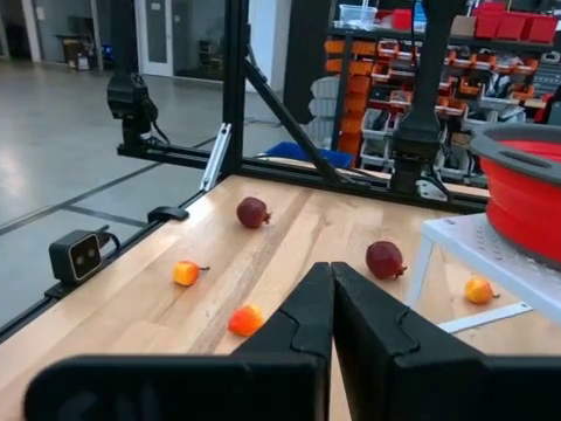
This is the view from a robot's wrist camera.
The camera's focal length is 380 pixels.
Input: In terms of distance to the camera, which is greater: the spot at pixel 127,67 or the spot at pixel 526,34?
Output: The spot at pixel 526,34.
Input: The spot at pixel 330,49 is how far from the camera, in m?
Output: About 2.85 metres.
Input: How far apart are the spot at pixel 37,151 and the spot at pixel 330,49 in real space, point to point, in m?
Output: About 2.69 metres.
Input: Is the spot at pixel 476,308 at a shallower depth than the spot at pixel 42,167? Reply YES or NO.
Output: YES.
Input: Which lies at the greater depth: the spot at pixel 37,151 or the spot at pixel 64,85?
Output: The spot at pixel 64,85.
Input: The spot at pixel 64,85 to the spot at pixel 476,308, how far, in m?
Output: About 6.33 metres.
